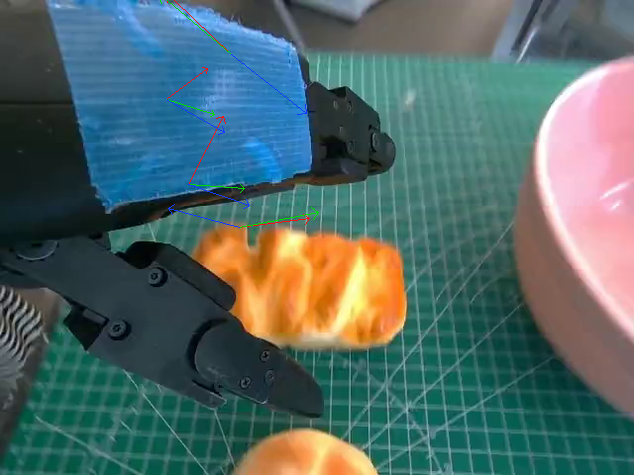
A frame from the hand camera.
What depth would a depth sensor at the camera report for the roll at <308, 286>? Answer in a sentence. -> The depth is 18.2 cm.
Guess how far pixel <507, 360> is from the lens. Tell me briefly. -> About 20.6 cm from the camera.
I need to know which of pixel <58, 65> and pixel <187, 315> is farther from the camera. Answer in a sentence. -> Pixel <187, 315> sits farther back.
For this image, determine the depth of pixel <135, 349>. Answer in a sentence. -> Its depth is about 8.3 cm.
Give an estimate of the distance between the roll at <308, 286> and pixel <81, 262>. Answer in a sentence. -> It's about 11.6 cm.
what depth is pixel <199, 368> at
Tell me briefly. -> Around 9.1 cm.
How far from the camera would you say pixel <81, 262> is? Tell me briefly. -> Around 7.5 cm.
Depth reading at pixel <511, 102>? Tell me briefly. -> Approximately 31.0 cm.
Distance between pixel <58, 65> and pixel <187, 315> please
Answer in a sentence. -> It comes to 5.6 cm.
